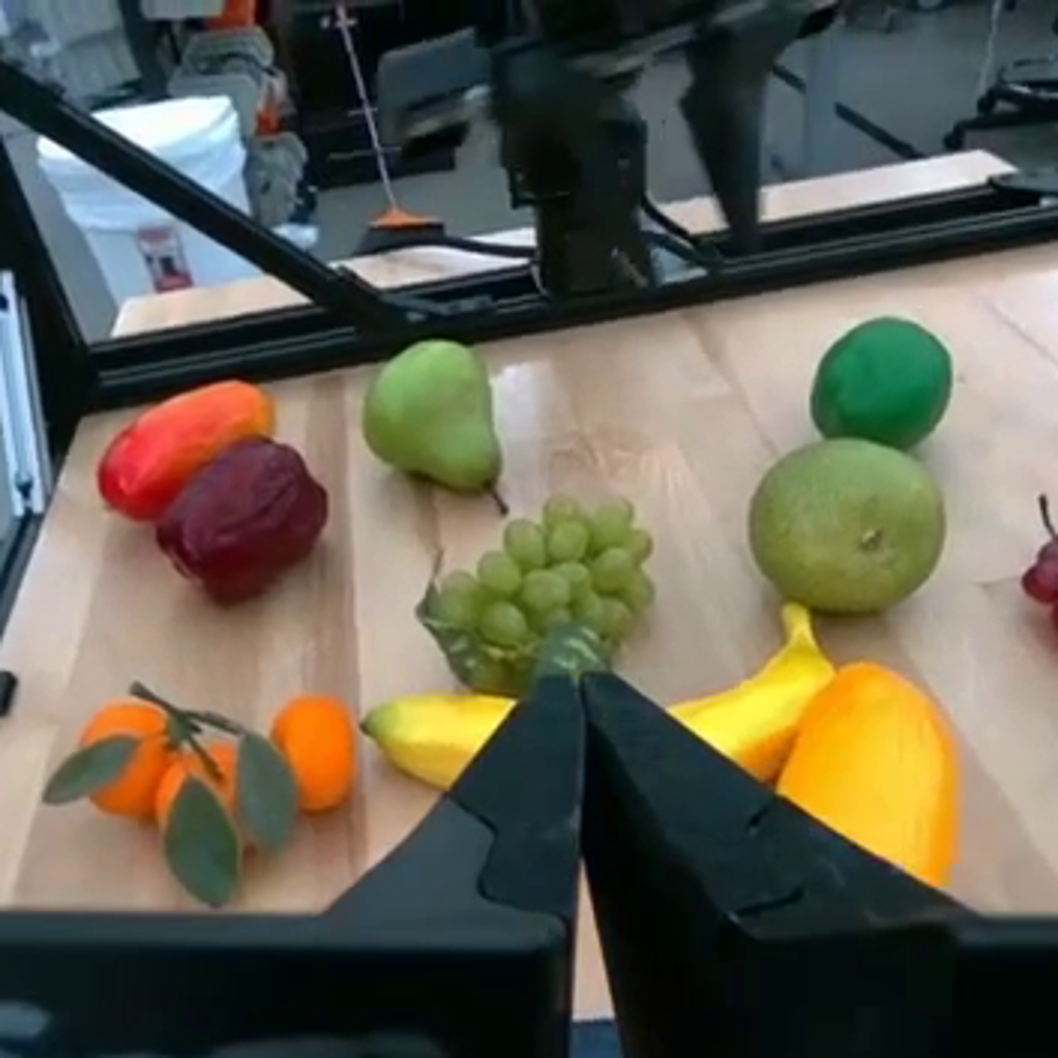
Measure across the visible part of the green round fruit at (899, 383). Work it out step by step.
Physical size ≈ 6.2 cm
Endpoints: (820, 369), (947, 392)
Size in the image = √((947 − 820)² + (392 − 369)²) = 129 px
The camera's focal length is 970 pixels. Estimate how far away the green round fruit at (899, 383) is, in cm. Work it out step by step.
Distance from the camera = focal length × physical size ÷ size in the image = 970 × 6.2 ÷ 129 = 46.6 cm
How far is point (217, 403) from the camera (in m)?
0.540
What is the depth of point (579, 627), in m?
0.394
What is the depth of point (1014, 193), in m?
0.698
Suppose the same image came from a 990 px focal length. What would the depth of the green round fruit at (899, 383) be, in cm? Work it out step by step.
Distance from the camera = focal length × physical size ÷ size in the image = 990 × 6.2 ÷ 129 = 47.6 cm
